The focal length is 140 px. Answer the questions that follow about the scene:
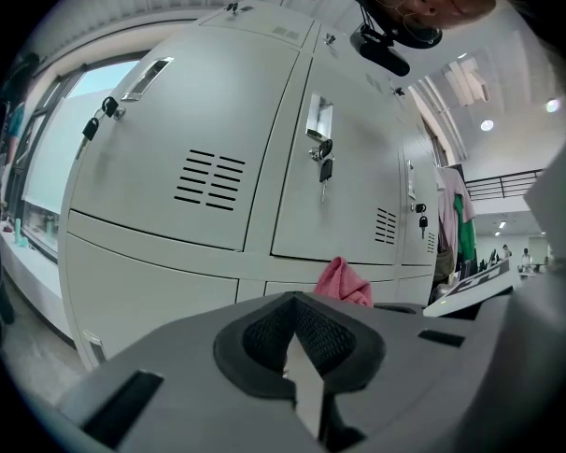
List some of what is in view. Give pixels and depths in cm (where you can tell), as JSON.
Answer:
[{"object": "lockers", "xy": [176, 157], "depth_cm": 12.8}, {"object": "cloth", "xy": [342, 282], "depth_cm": 16.1}, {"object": "doors", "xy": [321, 164]}]

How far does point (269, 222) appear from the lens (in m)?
0.159

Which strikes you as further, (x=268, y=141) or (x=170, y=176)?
(x=268, y=141)

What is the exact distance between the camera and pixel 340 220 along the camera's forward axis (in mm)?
189

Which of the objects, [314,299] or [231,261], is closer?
[314,299]

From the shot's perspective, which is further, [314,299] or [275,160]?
[275,160]

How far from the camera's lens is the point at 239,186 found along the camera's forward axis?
14.9 cm

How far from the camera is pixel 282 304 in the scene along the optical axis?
90mm

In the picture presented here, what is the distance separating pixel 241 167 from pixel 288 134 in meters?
0.079

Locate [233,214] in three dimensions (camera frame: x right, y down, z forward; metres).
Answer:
(-0.054, -0.013, 0.147)

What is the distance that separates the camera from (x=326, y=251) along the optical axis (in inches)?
7.09

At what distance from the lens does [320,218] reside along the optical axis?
0.178 meters

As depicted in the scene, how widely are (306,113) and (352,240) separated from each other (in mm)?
205

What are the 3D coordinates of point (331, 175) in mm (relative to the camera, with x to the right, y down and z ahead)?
(50, -54, 136)

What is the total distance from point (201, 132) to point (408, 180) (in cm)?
43.0

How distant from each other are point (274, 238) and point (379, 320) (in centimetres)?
12.5

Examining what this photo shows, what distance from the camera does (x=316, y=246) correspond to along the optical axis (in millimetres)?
175

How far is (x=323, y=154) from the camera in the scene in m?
0.153
